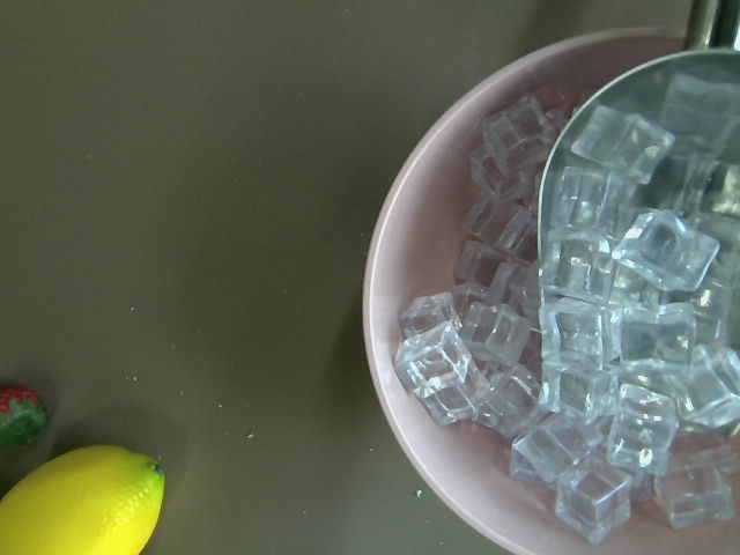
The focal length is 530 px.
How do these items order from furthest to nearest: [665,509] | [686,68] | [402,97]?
[402,97] > [665,509] > [686,68]

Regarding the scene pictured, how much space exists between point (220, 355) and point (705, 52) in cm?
26.1

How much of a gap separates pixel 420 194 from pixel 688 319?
0.109 m

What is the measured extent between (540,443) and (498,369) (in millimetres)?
34

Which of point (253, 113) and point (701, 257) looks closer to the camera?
point (701, 257)

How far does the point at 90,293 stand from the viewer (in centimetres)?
30.6

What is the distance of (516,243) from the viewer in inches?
9.85

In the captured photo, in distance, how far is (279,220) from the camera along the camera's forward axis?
299 millimetres

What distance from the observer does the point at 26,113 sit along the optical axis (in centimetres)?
30.5

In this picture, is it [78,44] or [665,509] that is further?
[78,44]

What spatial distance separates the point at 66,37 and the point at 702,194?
13.03 inches

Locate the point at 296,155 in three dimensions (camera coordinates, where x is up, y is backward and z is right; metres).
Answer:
(0.067, -0.297, -0.042)

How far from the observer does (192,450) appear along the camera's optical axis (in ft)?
1.000

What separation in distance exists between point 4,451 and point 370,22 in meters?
0.322

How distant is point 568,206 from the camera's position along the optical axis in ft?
0.665

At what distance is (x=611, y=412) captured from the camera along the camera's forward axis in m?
0.207

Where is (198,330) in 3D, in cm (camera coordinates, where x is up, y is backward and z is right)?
(-3.1, -30.3, -9.8)

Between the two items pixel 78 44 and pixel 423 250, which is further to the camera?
pixel 78 44

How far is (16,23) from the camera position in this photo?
30.3 cm

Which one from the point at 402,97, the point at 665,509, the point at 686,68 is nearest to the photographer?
the point at 686,68

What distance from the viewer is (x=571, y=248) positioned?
0.665 ft

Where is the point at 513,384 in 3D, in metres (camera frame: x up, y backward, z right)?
(-0.047, -0.233, 0.062)

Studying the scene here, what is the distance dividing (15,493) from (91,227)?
0.142 m
